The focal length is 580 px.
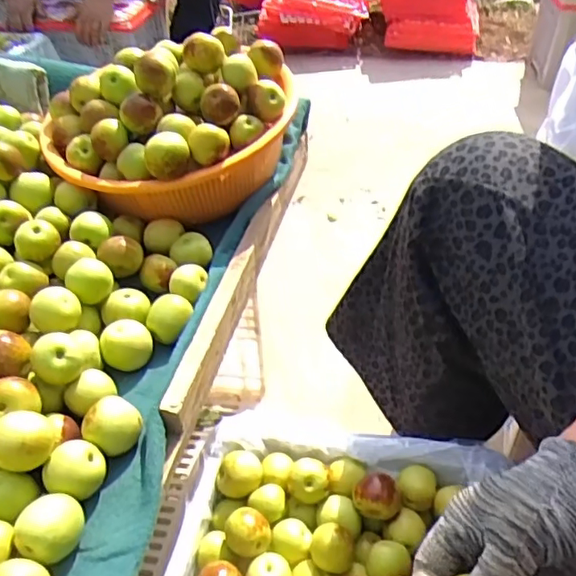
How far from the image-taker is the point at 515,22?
2.31 meters

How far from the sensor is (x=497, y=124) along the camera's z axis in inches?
78.18

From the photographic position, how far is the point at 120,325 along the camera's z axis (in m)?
0.45

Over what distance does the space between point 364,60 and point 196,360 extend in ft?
6.37

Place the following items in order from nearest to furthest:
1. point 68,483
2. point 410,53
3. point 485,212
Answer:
point 68,483 → point 485,212 → point 410,53

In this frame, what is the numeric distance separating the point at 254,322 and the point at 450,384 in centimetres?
33.8

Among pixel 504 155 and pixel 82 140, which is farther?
pixel 82 140

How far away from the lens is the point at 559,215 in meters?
0.41

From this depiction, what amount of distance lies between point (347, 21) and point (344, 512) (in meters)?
2.06

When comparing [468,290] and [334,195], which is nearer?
[468,290]

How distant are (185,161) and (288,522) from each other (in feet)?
1.07

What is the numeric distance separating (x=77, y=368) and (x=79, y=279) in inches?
3.41

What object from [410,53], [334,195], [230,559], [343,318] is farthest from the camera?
[410,53]

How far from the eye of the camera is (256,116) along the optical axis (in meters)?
0.56

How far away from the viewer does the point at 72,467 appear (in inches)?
14.12

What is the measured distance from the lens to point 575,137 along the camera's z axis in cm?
53.9

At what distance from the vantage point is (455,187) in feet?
1.48

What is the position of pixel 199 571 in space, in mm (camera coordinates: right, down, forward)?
(-71, 229, 467)

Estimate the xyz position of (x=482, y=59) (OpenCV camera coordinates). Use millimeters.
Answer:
(699, -820, 2082)

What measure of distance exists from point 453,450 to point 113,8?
5.267ft

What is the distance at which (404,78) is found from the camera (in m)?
2.03

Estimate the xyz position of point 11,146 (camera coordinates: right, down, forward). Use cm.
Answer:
(-26.1, -13.4, 54.7)
